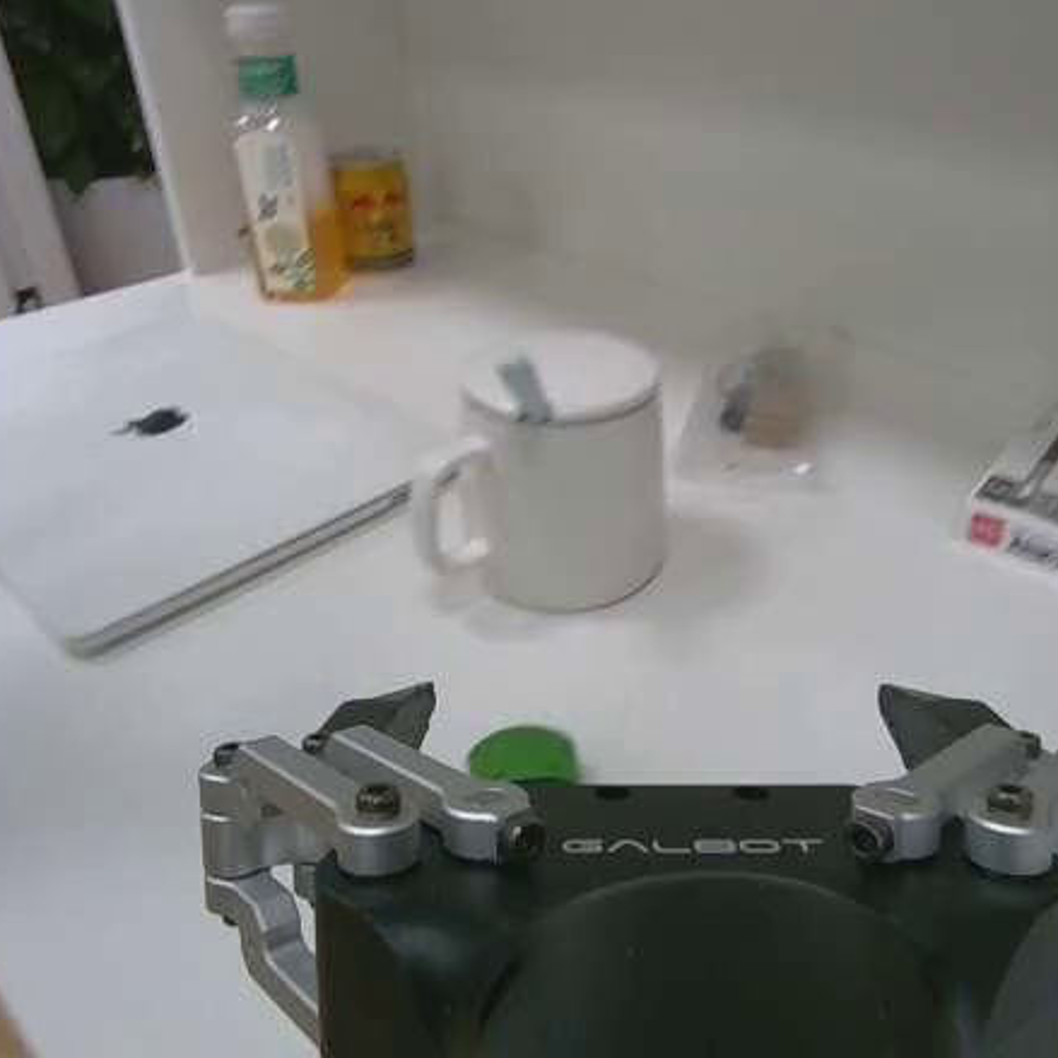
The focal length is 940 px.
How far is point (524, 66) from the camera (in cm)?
77.3
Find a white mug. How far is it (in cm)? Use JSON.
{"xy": [565, 466], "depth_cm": 37.8}
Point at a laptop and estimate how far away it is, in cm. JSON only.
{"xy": [145, 466], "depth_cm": 50.2}
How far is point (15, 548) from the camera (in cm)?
44.1
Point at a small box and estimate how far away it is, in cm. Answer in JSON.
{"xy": [1049, 488], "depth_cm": 45.7}
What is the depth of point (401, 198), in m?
0.769
